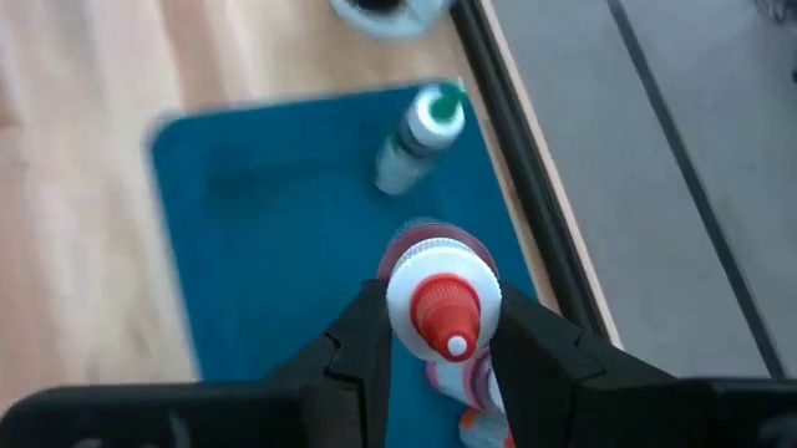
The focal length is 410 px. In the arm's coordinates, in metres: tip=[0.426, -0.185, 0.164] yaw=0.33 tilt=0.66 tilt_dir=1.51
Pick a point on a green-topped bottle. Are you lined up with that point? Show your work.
Green-topped bottle: pixel (421, 137)
Where the gripper would land, going straight down: (439, 295)
Offset right in the image ≈ 0.029 m, after correcting for the viewing angle (in raw pixels, the point is left of the landing spot)
Offset up in the image ≈ 0.095 m
Image right, in the arm's axes = (cos(yaw), sin(yaw)) = (cos(0.33), sin(0.33)) = (0.946, 0.324)
Image up, in the arm's axes = (-sin(yaw), cos(yaw)) = (-0.324, 0.946)
Move = offset right × image right + offset up × image up = 0.029 × (0.946, 0.324) + 0.095 × (-0.324, 0.946) = (-0.003, 0.099) m
Goal = tip + move = (0.426, -0.185) + (-0.003, 0.099) = (0.423, -0.086) m
Length of the move = √((-0.003)² + 0.099²) = 0.099 m
Lined up (within 0.02 m)? 0.099 ≥ 0.02, so no
